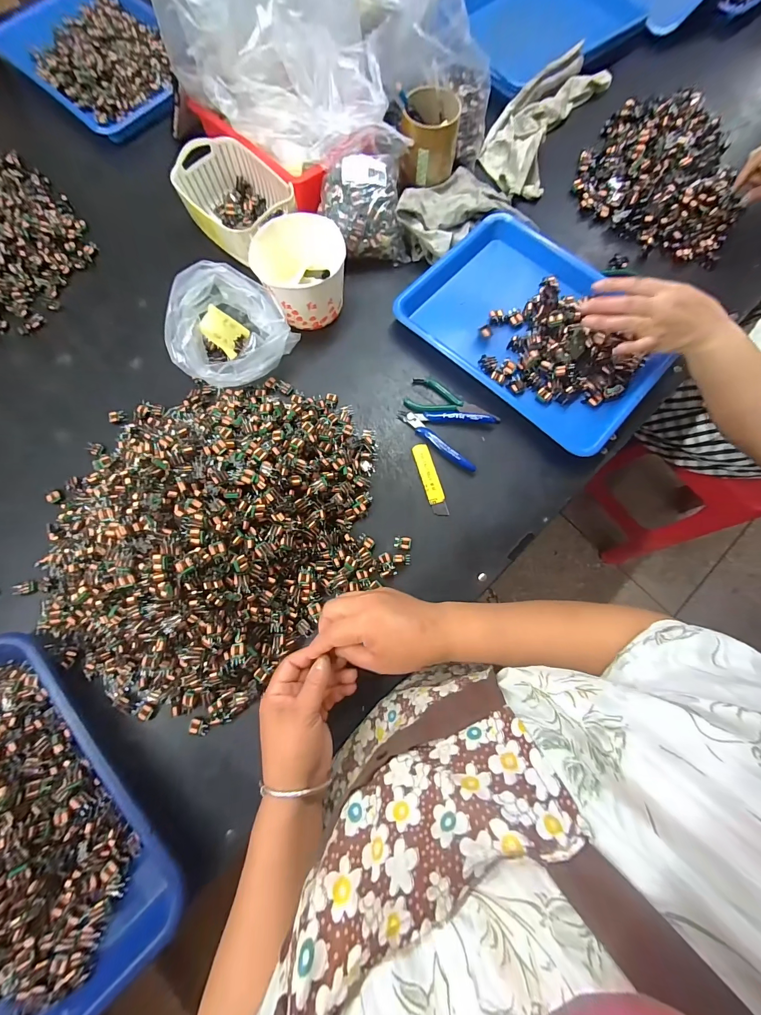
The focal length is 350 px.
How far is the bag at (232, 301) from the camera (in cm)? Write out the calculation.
Edge pixels: (163, 335), (299, 335)
True size across the view ≈ 17.1 cm
Apparent size = 299 - 163 = 136 px
Depth = focal length * true size / apparent size = 350 * 17.1 / 136 = 44.0 cm
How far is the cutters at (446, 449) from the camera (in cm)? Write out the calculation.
Edge pixels: (398, 418), (498, 418)
True size across the view ≈ 12.9 cm
Apparent size = 498 - 398 = 100 px
Depth = focal length * true size / apparent size = 350 * 12.9 / 100 = 45.1 cm
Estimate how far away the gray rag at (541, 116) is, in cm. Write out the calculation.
Edge pixels: (583, 44), (495, 185)
True size across the view ≈ 26.8 cm
Apparent size = sqrt((583 - 495)^2 + (185 - 44)^2) = 166 px
Depth = focal length * true size / apparent size = 350 * 26.8 / 166 = 56.5 cm
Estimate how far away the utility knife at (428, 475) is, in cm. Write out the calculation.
Edge pixels: (418, 443), (442, 516)
True size across the view ≈ 9.8 cm
Apparent size = sqrt((442 - 418)^2 + (516 - 443)^2) = 77 px
Depth = focal length * true size / apparent size = 350 * 9.8 / 77 = 44.5 cm
